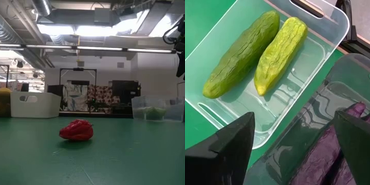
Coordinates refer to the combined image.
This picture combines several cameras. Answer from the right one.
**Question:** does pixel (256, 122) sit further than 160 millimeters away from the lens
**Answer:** Yep.

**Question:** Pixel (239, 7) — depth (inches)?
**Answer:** Around 8.7 inches.

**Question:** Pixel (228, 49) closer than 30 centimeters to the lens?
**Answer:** Yep.

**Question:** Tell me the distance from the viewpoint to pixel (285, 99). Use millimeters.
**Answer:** The camera is 265 millimeters from pixel (285, 99).

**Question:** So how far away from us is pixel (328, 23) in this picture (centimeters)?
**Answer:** I'd estimate 22.7 centimeters.

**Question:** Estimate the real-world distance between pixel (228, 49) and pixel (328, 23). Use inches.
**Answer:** I'd say 5.8 inches.

